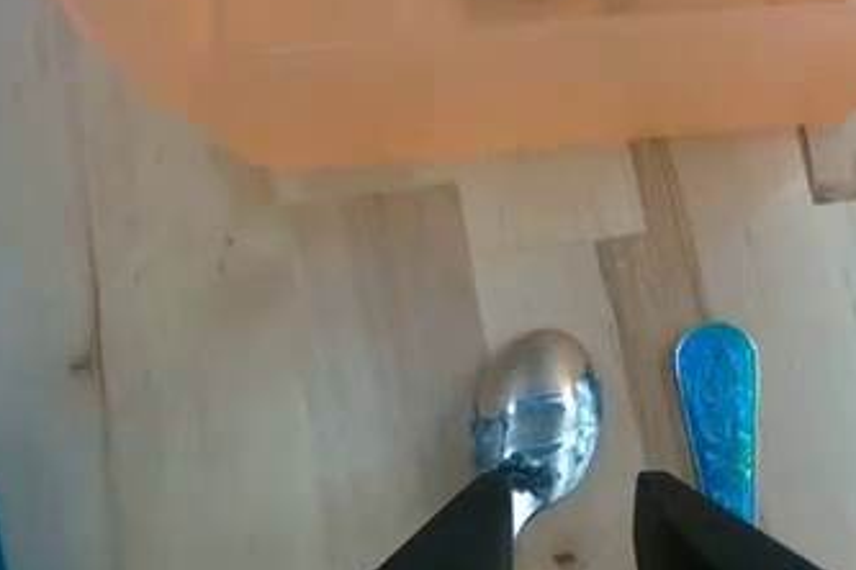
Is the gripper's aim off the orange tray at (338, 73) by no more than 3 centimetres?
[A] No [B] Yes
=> [A] No
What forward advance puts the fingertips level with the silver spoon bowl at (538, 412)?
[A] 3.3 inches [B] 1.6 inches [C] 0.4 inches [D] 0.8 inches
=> [A] 3.3 inches
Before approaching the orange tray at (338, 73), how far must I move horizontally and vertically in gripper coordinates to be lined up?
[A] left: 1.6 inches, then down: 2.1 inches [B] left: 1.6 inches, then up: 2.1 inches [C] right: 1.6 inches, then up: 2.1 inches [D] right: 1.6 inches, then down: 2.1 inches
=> [B] left: 1.6 inches, then up: 2.1 inches
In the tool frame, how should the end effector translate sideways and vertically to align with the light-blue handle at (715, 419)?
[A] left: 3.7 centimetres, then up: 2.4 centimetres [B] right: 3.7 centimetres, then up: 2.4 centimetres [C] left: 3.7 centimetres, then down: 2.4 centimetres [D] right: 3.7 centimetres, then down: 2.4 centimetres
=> [D] right: 3.7 centimetres, then down: 2.4 centimetres
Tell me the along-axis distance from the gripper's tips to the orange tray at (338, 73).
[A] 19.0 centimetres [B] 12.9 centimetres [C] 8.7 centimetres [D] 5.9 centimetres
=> [D] 5.9 centimetres
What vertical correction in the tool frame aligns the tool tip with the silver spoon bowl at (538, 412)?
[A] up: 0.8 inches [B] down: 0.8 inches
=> [B] down: 0.8 inches
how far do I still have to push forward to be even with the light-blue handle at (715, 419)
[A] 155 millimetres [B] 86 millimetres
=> [B] 86 millimetres
